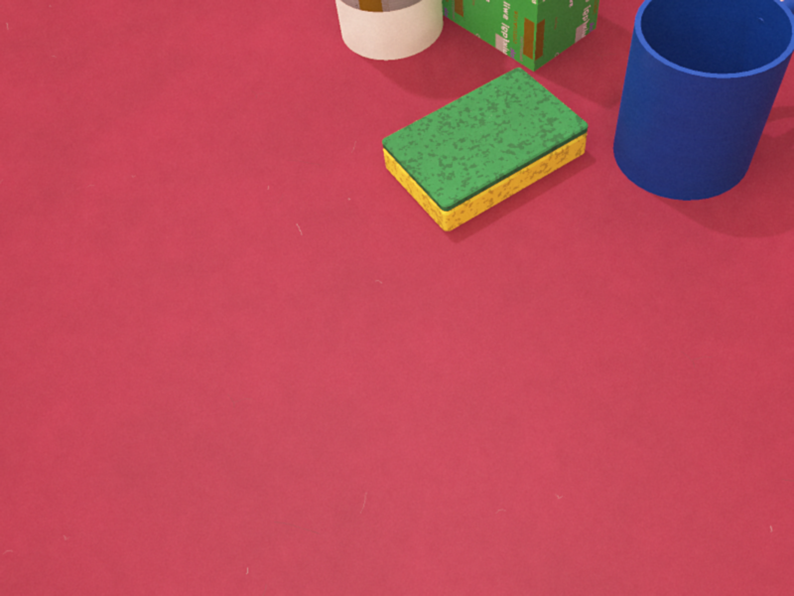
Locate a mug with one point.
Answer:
[695, 111]

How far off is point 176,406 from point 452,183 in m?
0.200

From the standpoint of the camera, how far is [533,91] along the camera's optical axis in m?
0.502

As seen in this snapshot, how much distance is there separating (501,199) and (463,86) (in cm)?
10.8

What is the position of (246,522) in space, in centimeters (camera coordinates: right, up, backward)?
(-7.4, -11.0, -38.9)

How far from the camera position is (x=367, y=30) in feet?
1.817

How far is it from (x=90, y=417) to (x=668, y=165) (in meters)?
0.351

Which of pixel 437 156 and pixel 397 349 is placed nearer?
pixel 397 349

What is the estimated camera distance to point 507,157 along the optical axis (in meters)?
0.473

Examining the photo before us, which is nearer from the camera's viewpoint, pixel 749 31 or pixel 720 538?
pixel 720 538

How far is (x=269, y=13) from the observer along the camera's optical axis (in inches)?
24.25

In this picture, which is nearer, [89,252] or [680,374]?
[680,374]

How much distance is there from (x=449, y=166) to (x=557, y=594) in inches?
9.65

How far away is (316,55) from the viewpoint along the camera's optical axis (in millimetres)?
582

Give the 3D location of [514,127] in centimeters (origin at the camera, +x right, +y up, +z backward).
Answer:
(7.2, 10.4, -48.6)

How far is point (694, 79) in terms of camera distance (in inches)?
15.86

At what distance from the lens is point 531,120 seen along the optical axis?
1.602ft

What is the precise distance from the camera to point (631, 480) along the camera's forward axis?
0.382 m
